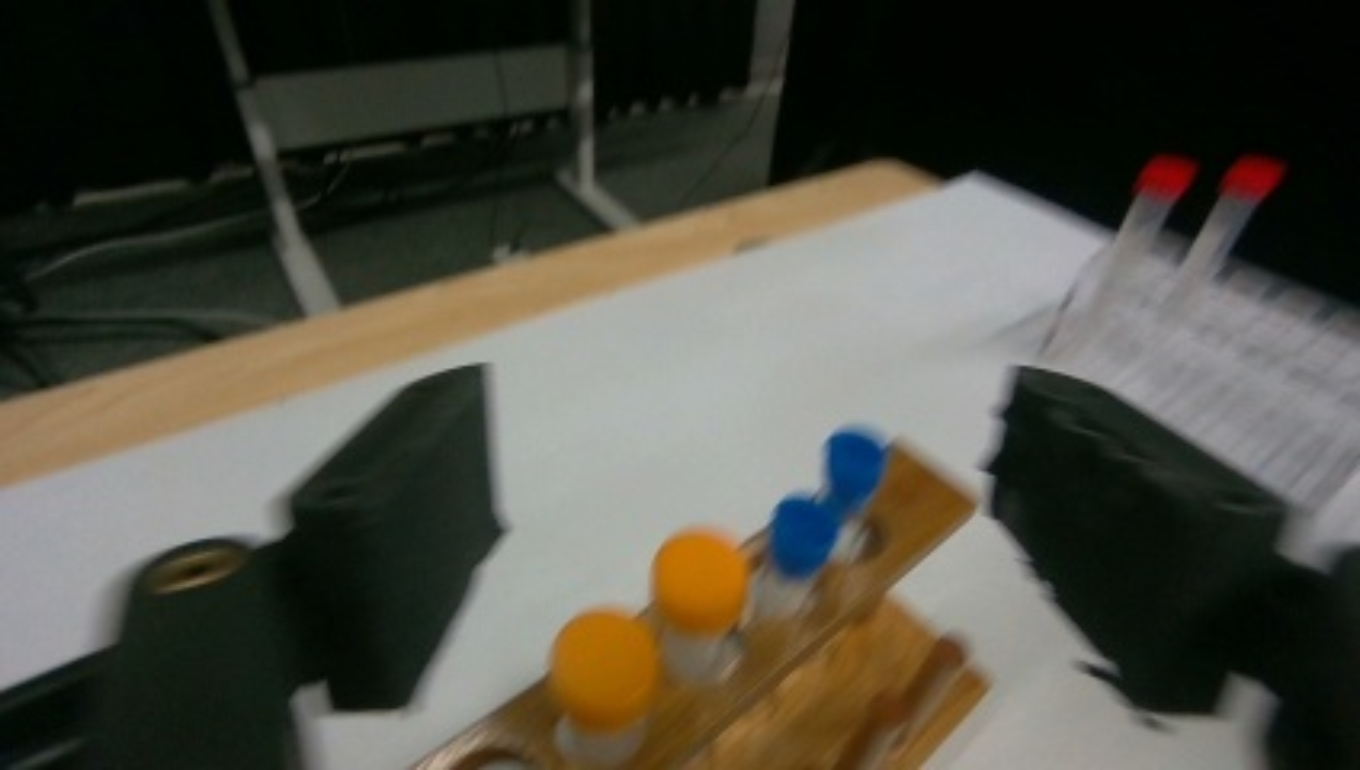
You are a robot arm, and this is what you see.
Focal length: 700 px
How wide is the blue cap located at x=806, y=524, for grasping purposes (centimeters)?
1.5 centimetres
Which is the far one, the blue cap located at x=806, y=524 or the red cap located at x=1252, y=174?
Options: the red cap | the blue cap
the red cap
